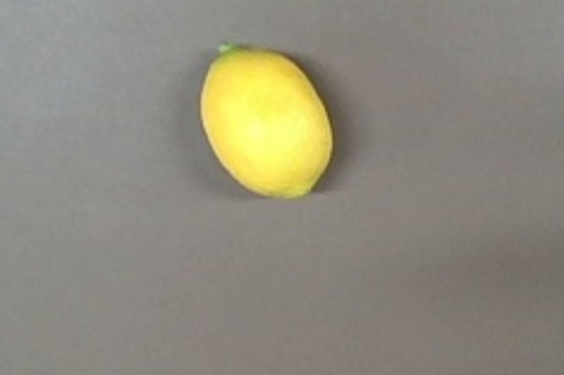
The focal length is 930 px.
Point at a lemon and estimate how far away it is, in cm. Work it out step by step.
Location: (264, 111)
Edges: (266, 48), (266, 194)
Size in the image = 194 - 48 = 146 px
Real size ≈ 8.1 cm
Depth = focal length * real size / size in the image = 930 * 8.1 / 146 = 51.6 cm
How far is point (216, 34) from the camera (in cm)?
54.4
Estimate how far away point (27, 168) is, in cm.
55.2
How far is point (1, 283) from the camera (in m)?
0.561
